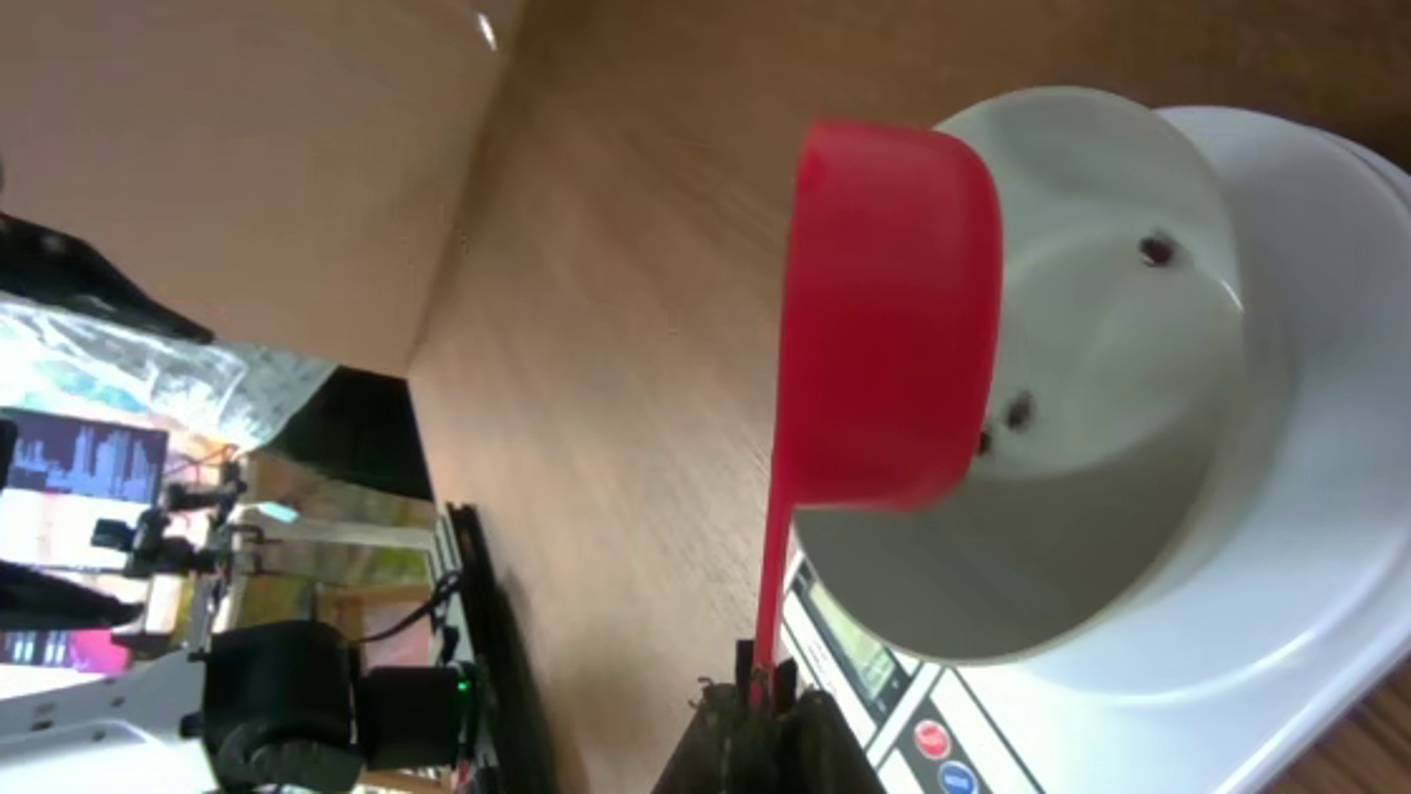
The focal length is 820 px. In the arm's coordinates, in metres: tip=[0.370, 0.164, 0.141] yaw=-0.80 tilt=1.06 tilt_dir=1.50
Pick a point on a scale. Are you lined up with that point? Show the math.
Scale: at (1079, 699)
Spot straight below the gripper: (1231, 704)
Offset right in the picture ≈ -0.041 m
Offset up in the picture ≈ -0.001 m
Picture right, in the arm's axes = (cos(yaw), sin(yaw)) = (cos(-0.80), sin(-0.80)) = (0.697, -0.717)
Picture up, in the arm's axes = (-sin(yaw), cos(yaw)) = (0.717, 0.697)
Move = offset right × picture right + offset up × picture up = -0.041 × (0.697, -0.717) + (-0.001) × (0.717, 0.697) = (-0.029, 0.029) m
Goal = tip + move = (0.370, 0.164) + (-0.029, 0.029) = (0.341, 0.193) m
Distance to move = √((-0.029)² + 0.029²) = 0.041 m
Lined up (within 0.02 m)? 0.041 ≥ 0.02, so no
